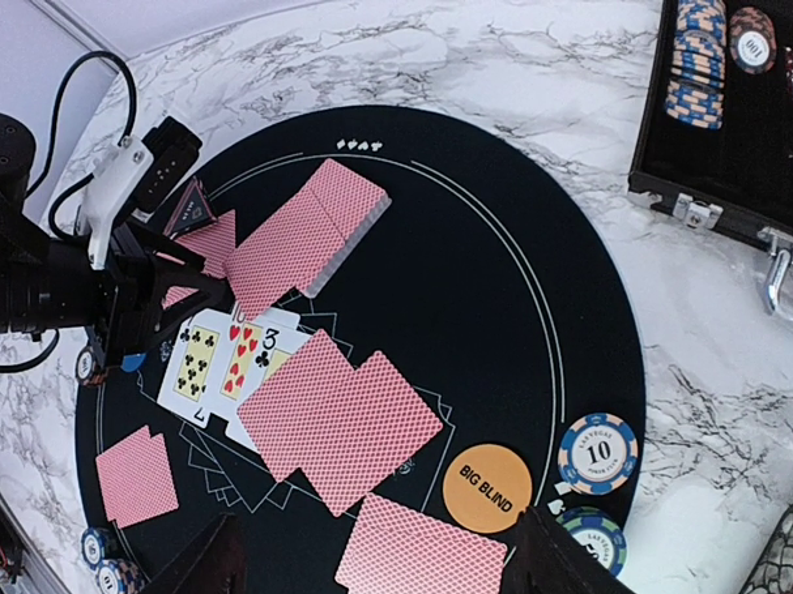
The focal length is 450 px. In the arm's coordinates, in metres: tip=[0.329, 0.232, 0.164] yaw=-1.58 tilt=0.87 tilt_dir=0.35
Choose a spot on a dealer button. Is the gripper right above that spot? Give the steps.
Dealer button: pixel (486, 488)
Going straight down, the gripper lands at: (486, 492)
Error right in the picture ≈ 0.000 m
Error up in the picture ≈ 0.002 m
Picture right, in the arm's axes = (cos(yaw), sin(yaw)) = (cos(-1.58), sin(-1.58)) = (-0.009, -1.000)
Picture up, in the arm's axes = (-sin(yaw), cos(yaw)) = (1.000, -0.009)
Move = error right * picture right + error up * picture up = 0.000 * (-0.009, -1.000) + 0.002 * (1.000, -0.009) = (0.002, 0.000) m
Target = tip + move = (0.329, 0.232) + (0.002, 0.000) = (0.331, 0.232) m
Length of the move = sqrt(0.002^2 + 0.000^2) = 0.002 m
Lined up (within 0.02 m)? 0.002 < 0.02, so yes
